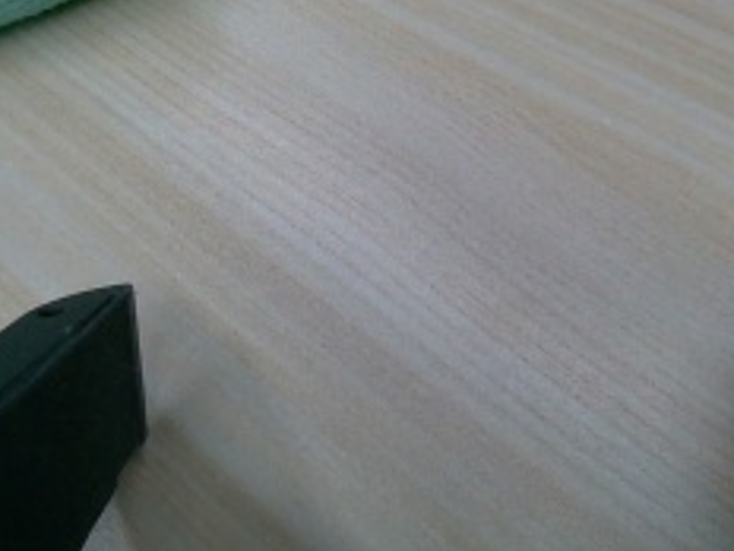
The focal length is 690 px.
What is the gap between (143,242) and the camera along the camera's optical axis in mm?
113

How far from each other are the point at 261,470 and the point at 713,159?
0.090 metres

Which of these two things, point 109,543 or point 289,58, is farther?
point 289,58

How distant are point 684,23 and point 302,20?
0.074 m

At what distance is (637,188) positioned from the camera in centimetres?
11.3

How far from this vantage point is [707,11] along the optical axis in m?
0.130

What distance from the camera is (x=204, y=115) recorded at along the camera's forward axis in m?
0.124

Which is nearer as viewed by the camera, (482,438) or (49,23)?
(482,438)

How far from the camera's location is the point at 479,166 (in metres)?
0.116

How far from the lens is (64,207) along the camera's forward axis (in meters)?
0.117

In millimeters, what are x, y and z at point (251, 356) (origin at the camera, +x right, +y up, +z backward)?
(-17, -12, -104)

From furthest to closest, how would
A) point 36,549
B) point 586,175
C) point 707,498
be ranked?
point 586,175, point 707,498, point 36,549

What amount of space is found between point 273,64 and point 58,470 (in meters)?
0.085

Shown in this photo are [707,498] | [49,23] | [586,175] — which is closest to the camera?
[707,498]

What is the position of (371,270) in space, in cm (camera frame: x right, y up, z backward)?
(0.1, 0.1, -10.9)

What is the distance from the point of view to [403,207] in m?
0.114

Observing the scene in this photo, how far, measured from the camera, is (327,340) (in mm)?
105

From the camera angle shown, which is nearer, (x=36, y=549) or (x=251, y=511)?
(x=36, y=549)

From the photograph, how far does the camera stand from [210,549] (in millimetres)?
93

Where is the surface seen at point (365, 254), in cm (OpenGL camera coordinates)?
(0.0, 0.3, -11.0)

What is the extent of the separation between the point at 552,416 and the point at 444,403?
15mm

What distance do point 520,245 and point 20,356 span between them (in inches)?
2.87

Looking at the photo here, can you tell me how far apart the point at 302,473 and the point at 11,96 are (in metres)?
0.088
